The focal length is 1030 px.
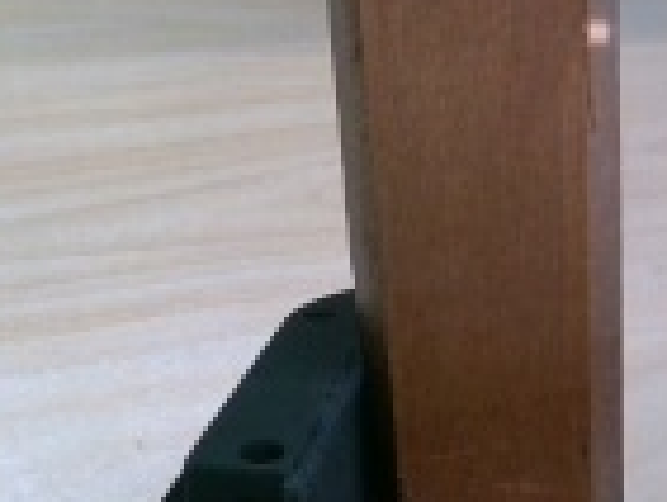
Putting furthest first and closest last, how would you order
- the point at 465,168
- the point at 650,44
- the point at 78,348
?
the point at 650,44 → the point at 78,348 → the point at 465,168

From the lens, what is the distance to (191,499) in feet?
0.23

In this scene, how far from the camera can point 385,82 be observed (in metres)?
0.07

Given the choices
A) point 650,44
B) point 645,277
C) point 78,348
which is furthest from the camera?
point 650,44

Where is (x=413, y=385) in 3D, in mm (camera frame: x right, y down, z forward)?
(6, 10, 78)

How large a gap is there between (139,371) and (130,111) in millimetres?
64

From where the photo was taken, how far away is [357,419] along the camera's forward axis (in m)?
0.08

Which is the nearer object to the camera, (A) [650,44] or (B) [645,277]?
(B) [645,277]

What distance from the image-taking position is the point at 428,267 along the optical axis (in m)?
0.08

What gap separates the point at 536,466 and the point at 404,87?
31 millimetres

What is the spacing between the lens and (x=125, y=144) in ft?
0.74

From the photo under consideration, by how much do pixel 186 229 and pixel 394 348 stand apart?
139mm

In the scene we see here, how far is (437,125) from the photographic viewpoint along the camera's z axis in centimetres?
7.3

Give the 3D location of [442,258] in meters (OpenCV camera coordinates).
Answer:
(0.008, 0.001, 0.075)

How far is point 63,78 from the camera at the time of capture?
0.766 feet

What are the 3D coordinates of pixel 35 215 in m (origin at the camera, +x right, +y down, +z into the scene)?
(-0.054, -0.006, 0.210)

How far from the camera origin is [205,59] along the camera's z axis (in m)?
0.24

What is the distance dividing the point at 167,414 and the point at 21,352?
0.03 metres

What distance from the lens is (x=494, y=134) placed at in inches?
2.89

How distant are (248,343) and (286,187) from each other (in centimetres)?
4.0

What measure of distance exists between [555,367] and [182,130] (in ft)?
0.53

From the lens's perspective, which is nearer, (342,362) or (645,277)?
(342,362)
